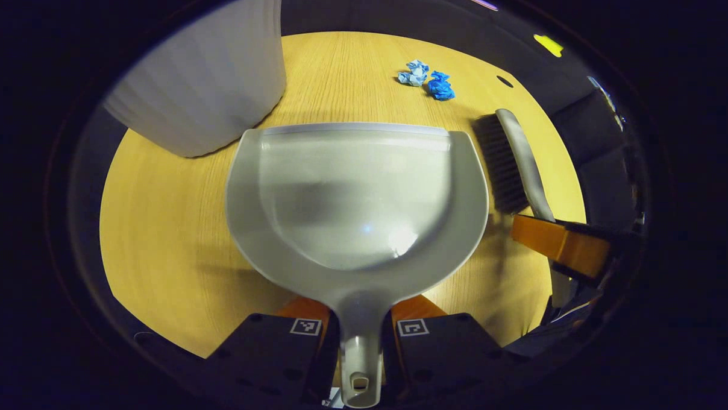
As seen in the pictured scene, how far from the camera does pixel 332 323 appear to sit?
0.081 meters

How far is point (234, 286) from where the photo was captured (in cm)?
13.0

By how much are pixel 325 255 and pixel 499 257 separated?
17.8cm

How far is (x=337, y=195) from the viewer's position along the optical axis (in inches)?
5.88

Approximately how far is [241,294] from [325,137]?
17.5cm

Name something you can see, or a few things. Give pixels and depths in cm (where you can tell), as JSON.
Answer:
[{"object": "desk", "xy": [167, 231]}, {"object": "dustpan", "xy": [360, 195], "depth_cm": 15.0}]

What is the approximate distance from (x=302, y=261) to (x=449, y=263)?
104 mm

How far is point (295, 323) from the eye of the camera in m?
0.069

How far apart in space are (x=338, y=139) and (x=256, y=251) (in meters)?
0.118

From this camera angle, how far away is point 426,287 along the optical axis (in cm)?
10.4

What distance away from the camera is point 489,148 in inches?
7.50

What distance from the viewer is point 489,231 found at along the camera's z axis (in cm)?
16.8

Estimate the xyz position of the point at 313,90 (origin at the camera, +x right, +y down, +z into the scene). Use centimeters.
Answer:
(-6.0, -15.8, 18.8)

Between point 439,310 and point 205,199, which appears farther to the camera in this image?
point 205,199

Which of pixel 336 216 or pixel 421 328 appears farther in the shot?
pixel 336 216

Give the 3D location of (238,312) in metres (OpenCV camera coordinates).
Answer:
(-0.116, 0.113, 0.124)

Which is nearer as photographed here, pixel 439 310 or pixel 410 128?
pixel 439 310

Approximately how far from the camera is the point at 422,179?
0.155 meters
